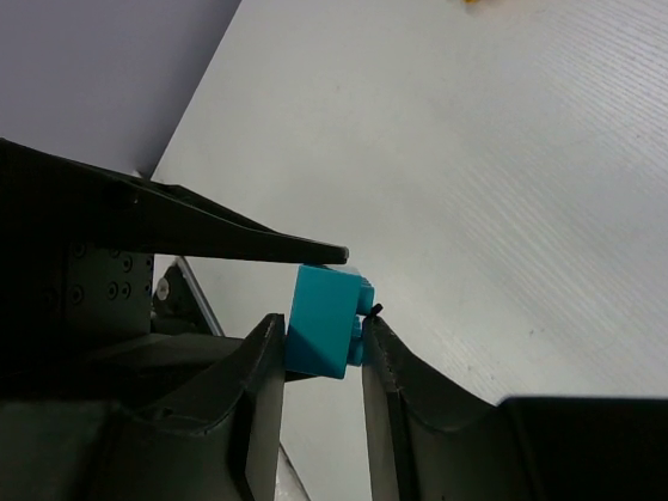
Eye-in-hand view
Is pixel (610, 263) set back farther from the camera than pixel (253, 263)?
Answer: no
When you look at this photo, can you tell me which of the two, pixel (661, 273) or pixel (300, 228), is positioned farther away from the camera that took it?
Answer: pixel (300, 228)
Depth to pixel (524, 127), please. Measure in inches. Just the number.
Answer: 13.2
depth of pixel (289, 431)
Measure in inches. Just the number.
Answer: 18.1
what is distance of pixel (537, 48) to the camera
Measure in inches. Just the number.
Answer: 13.2
